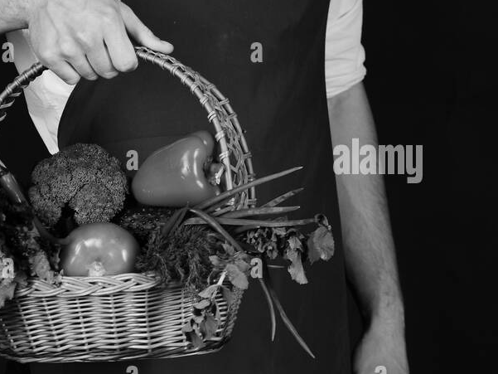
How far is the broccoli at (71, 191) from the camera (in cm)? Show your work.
Edge pixels: (28, 188), (127, 188)
True size ≈ 12.7 cm
Size in pixels = 127 - 28 = 99 px
Focal length ≈ 1500 px
Distance from the camera = focal length × true size / size in pixels = 1500 × 12.7 / 99 = 192.4 cm
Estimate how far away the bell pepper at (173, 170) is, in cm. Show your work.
Edge pixels: (131, 188), (216, 188)
True size ≈ 11.1 cm
Size in pixels = 216 - 131 = 85 px
Distance from the camera = focal length × true size / size in pixels = 1500 × 11.1 / 85 = 195.9 cm
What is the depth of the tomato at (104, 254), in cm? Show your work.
Edge pixels: (60, 251), (138, 251)
True size ≈ 9.5 cm
Size in pixels = 138 - 60 = 78 px
Distance from the camera = focal length × true size / size in pixels = 1500 × 9.5 / 78 = 182.7 cm
